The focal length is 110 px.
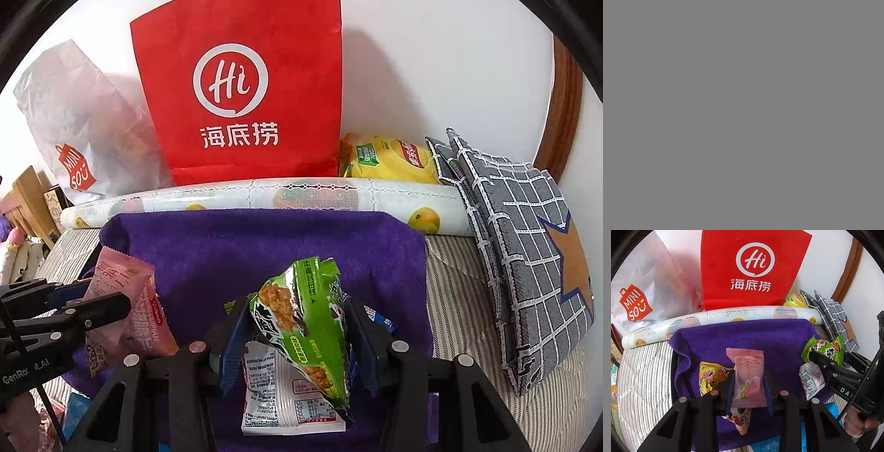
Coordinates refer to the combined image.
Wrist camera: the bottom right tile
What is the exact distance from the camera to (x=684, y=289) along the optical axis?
18.1cm

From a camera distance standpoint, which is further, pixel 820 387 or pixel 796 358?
pixel 796 358

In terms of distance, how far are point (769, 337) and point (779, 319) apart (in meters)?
0.05

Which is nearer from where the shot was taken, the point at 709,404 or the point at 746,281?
the point at 709,404

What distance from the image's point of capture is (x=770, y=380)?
0.09 m

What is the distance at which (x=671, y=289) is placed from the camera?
14.4 cm

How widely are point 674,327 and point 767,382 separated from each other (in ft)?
0.64

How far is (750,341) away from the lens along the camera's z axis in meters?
0.22

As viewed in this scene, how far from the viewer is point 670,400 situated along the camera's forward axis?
126 mm

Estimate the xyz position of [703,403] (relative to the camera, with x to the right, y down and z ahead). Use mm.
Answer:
(-32, 40, 60)

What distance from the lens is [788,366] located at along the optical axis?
0.663 feet

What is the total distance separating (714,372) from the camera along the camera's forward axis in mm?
122

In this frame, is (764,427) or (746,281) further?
(746,281)

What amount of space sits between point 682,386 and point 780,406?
142 millimetres

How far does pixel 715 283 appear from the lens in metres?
0.19

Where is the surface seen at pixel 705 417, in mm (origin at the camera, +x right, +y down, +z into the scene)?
(-27, 43, 48)

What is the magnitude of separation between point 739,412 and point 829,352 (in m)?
0.15
